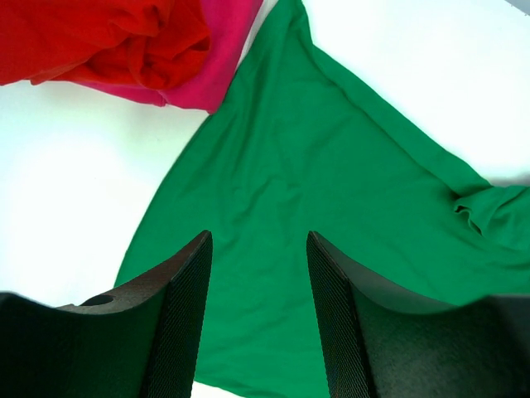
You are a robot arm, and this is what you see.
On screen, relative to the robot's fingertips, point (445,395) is lower.
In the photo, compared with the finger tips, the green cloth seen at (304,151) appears higher.
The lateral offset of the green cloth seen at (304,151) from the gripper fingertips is 53 mm to the right.
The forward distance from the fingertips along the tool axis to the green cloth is 223 mm.
